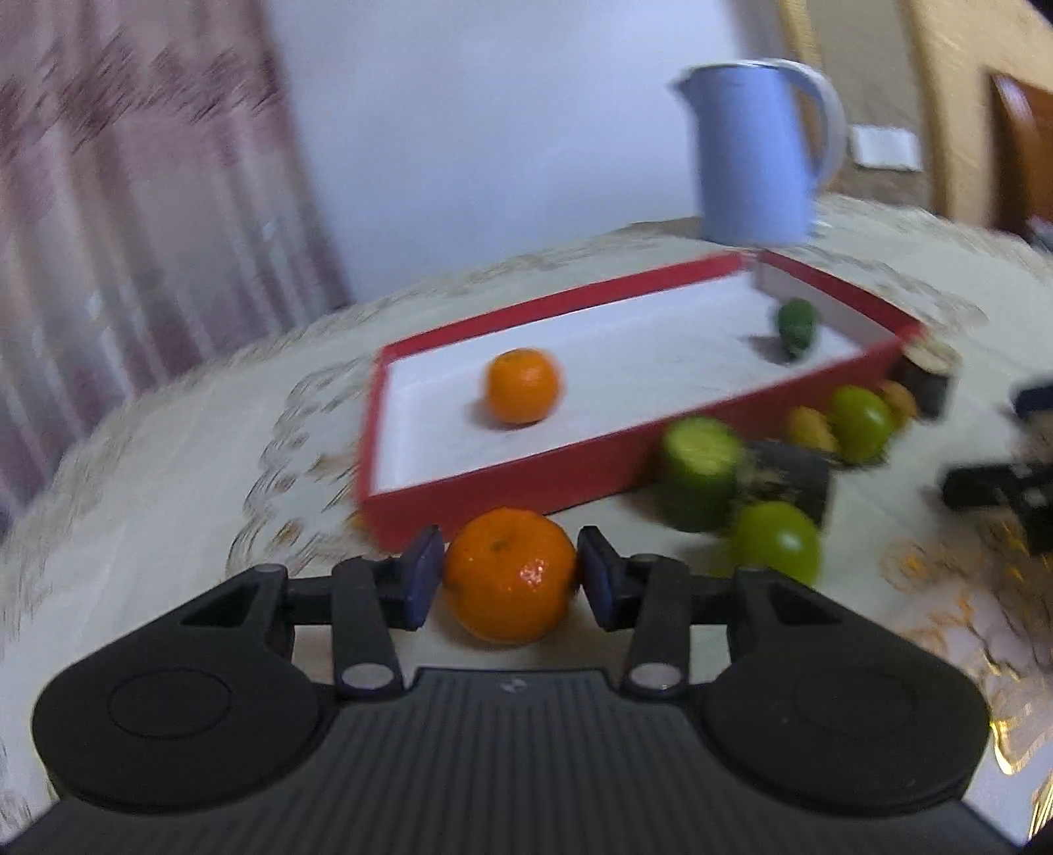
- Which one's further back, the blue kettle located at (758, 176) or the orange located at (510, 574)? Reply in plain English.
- Of the blue kettle located at (758, 176) and the orange located at (510, 574), the more distant from the viewpoint is the blue kettle.
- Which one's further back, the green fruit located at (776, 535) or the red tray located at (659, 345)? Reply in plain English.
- Of the green fruit located at (776, 535) and the red tray located at (659, 345), the more distant from the viewpoint is the red tray.
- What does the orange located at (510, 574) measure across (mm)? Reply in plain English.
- The real width of the orange located at (510, 574) is roughly 37 millimetres.
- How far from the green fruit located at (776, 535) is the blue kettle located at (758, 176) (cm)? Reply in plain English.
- The real-world distance between the blue kettle located at (758, 176) and the green fruit located at (776, 535) is approximately 49.9 centimetres.
